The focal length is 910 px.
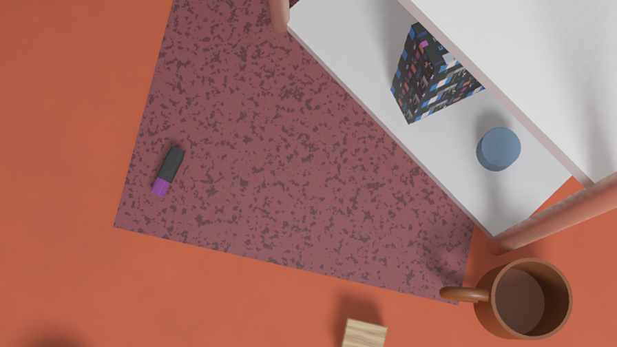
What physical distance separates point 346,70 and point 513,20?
0.308 metres

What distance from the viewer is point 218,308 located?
0.813m

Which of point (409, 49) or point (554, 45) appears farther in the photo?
point (409, 49)

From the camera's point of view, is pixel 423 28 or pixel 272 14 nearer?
pixel 423 28

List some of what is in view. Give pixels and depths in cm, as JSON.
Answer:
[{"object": "cylinder", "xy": [498, 149], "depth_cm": 79.2}, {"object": "plug", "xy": [168, 171], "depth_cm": 82.1}, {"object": "mug", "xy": [519, 299], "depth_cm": 80.9}]

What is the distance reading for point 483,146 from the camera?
31.21 inches

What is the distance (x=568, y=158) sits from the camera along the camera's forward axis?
523mm

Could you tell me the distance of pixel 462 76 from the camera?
0.720 metres

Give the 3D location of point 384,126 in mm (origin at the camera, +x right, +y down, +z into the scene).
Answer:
(70, -43, 828)

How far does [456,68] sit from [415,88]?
0.056 metres

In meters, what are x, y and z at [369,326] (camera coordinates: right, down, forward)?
(0.052, 0.131, 0.776)

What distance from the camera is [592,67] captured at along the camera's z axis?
1.742 ft

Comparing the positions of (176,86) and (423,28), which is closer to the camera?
(423,28)

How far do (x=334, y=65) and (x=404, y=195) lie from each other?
0.444 feet

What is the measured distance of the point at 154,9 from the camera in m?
0.862

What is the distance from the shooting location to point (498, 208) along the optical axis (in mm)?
809

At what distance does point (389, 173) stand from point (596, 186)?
33.6 centimetres

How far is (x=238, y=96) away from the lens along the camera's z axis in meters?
0.846
